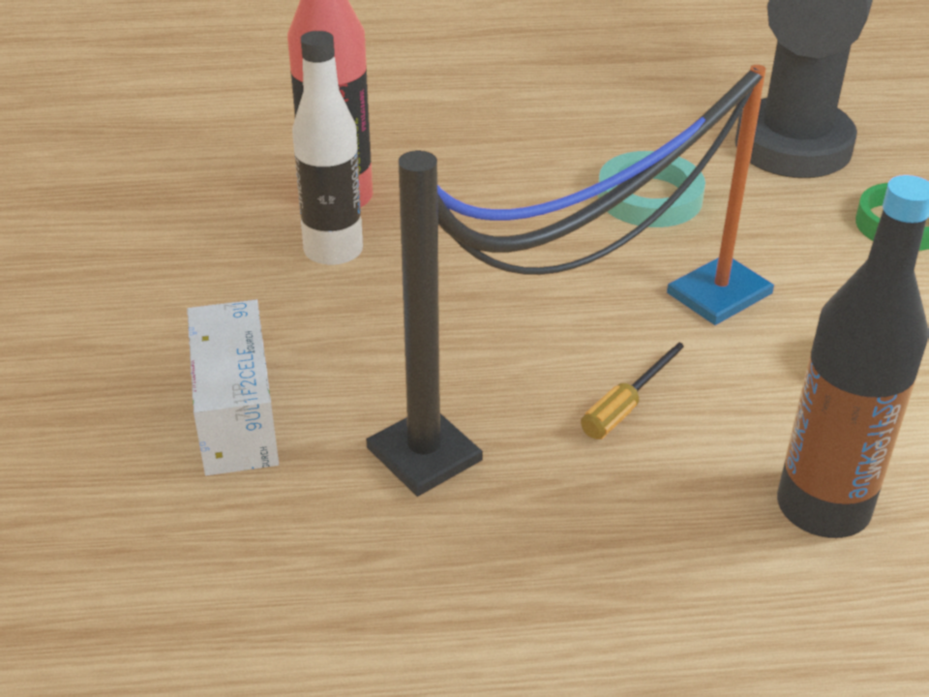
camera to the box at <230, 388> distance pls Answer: 101.0 cm.
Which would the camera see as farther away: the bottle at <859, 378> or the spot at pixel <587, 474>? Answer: The spot at pixel <587, 474>.
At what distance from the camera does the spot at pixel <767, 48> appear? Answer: 161.7 cm.
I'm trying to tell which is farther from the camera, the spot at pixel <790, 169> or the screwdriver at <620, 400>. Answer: The spot at pixel <790, 169>.
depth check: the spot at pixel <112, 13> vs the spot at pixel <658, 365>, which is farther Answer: The spot at pixel <112, 13>.
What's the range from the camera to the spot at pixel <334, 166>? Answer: 118.7 cm.
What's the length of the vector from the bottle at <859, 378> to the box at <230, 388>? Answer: 48.2 cm.
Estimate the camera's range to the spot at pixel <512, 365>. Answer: 114.4 cm.
